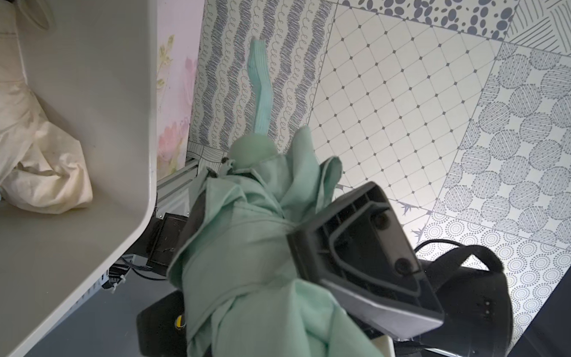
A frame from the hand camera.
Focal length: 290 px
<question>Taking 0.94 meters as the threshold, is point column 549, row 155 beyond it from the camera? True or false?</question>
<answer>False</answer>
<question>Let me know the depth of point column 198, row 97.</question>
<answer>It's about 72.3 centimeters away.</answer>
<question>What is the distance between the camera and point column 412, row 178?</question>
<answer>I'd say 69.2 centimeters.</answer>
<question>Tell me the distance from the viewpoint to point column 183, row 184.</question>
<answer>68.7 centimeters from the camera.</answer>
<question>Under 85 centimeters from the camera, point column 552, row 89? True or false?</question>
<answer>True</answer>
